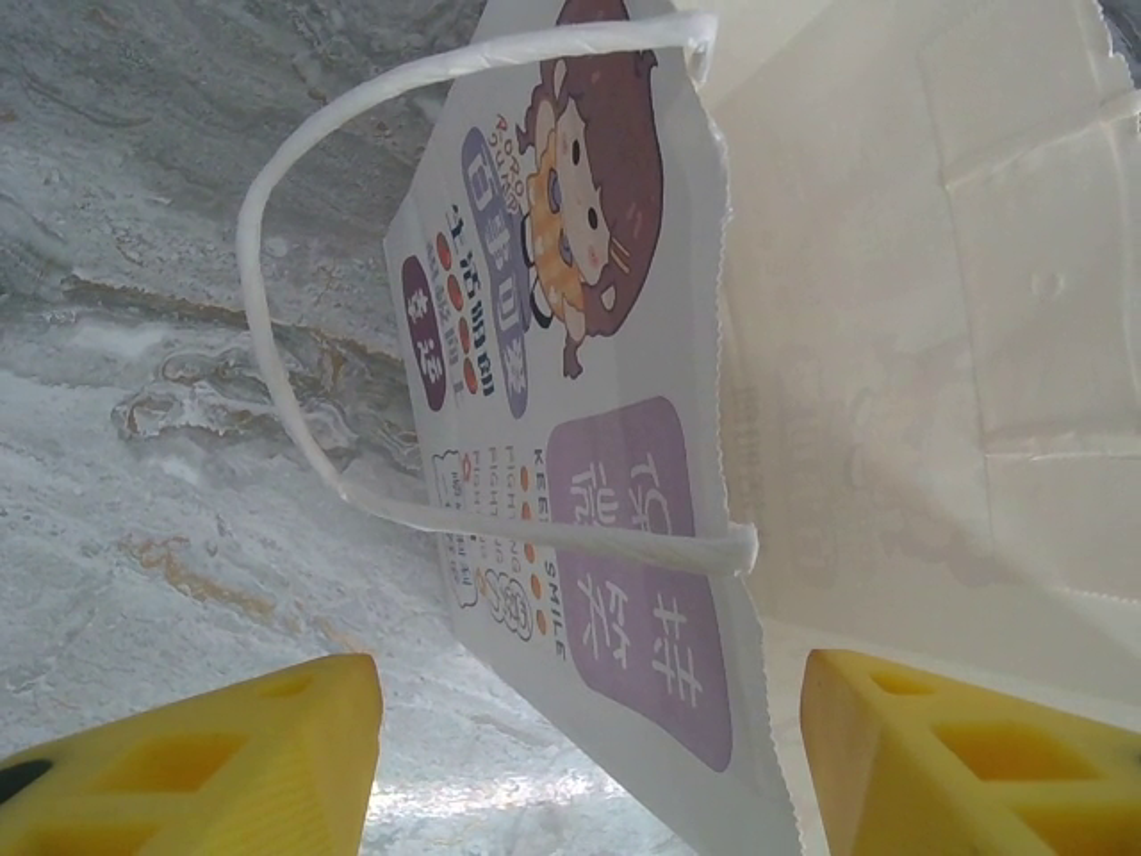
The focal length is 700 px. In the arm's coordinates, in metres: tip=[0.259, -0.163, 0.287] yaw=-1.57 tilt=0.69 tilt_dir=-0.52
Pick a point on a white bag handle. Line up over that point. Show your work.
White bag handle: pixel (715, 557)
Going straight down, the gripper lands at: (376, 571)
Gap right in the picture ≈ 0.017 m
Gap up in the picture ≈ 0.018 m
Picture right, in the arm's axes = (cos(yaw), sin(yaw)) = (cos(-1.57), sin(-1.57)) = (0.001, -1.000)
Picture up, in the arm's axes = (-sin(yaw), cos(yaw)) = (1.000, 0.001)
Move = gap right × picture right + gap up × picture up = 0.017 × (0.001, -1.000) + 0.018 × (1.000, 0.001) = (0.018, -0.017) m
New position = tip + move = (0.259, -0.163) + (0.018, -0.017) = (0.277, -0.180) m
Length of the move = √(0.018² + (-0.017)²) = 0.025 m
Lined up before moving (within 0.02 m)? 0.025 ≥ 0.02, so no
